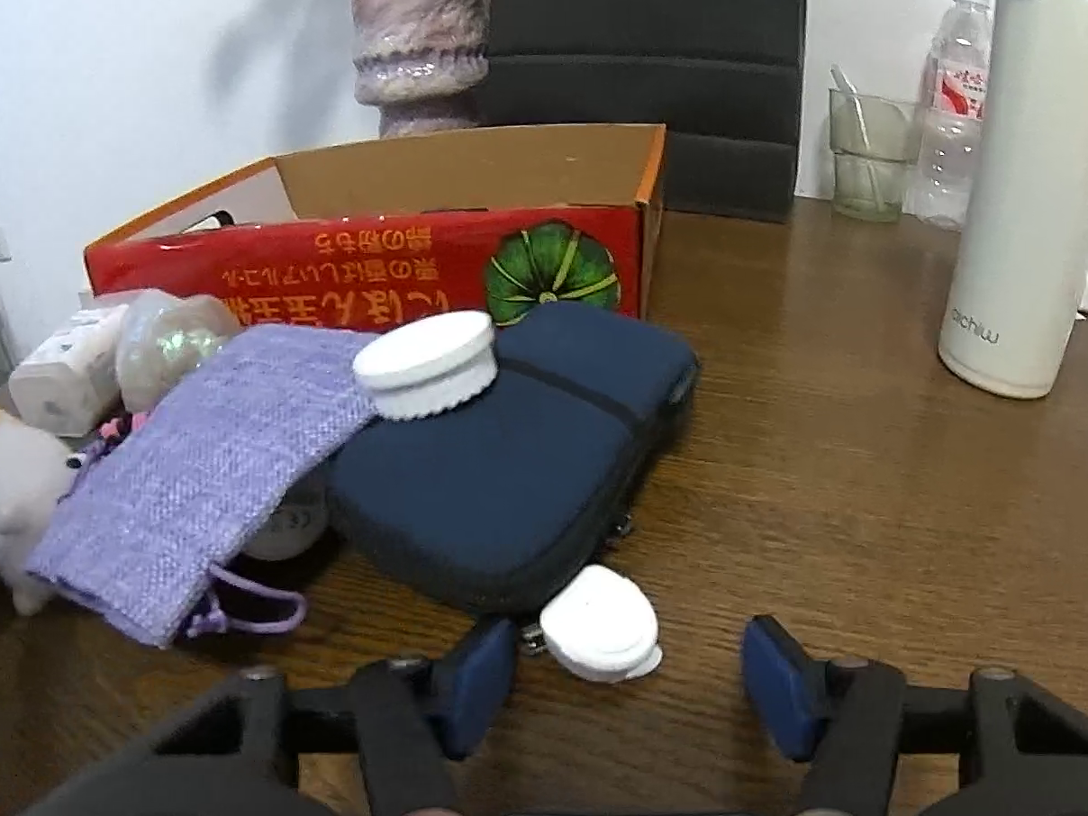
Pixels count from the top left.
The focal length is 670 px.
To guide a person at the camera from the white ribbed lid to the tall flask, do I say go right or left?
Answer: Right.
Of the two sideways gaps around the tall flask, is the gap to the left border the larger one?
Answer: Yes.
